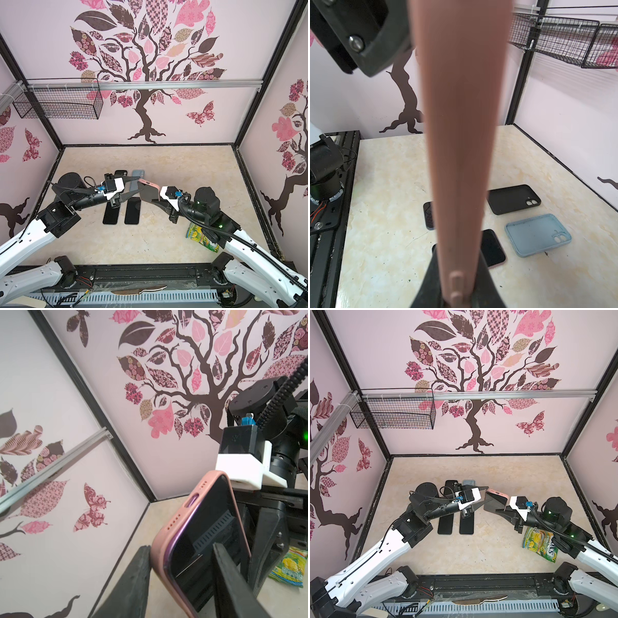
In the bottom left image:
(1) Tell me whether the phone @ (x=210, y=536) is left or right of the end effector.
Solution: Right.
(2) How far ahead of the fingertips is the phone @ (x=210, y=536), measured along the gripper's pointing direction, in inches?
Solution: 0.5 in.
